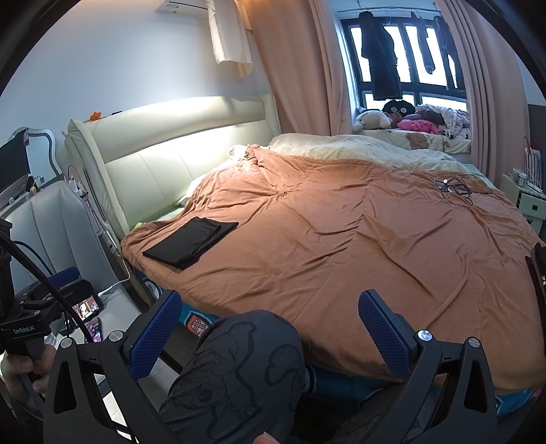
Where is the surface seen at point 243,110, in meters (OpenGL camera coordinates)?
(-0.273, 1.221, -1.896)

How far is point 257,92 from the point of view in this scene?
6.682ft

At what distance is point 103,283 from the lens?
631 millimetres

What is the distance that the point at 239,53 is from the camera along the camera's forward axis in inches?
60.63

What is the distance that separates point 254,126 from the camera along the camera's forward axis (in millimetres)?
2024

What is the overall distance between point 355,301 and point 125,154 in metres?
1.56

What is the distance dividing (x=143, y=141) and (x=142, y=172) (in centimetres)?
24.2

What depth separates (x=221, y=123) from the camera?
1729 millimetres

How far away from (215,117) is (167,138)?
0.52m

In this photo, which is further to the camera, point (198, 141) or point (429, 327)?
point (198, 141)

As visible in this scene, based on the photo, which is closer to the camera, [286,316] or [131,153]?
[286,316]

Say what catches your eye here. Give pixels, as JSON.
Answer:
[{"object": "knee", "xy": [239, 372]}]

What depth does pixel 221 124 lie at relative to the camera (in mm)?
1736

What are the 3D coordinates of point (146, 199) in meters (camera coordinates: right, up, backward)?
(-0.875, 0.217, -1.298)

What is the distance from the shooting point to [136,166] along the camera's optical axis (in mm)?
1202

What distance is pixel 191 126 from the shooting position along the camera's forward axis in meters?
1.51

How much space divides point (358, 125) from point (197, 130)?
1.43 metres
